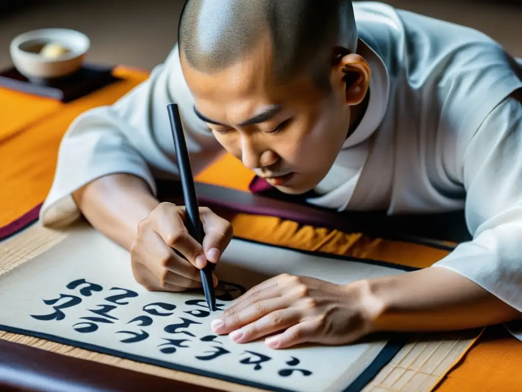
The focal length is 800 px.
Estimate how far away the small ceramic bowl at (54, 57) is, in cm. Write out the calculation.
Opposite edges: (11, 58), (90, 43)
True size ≈ 23.0 cm
Size in pixels = √((90 - 11)² + (58 - 43)²) = 80 px
Depth = focal length · true size / size in pixels = 800 · 23.0 / 80 = 230.0 cm
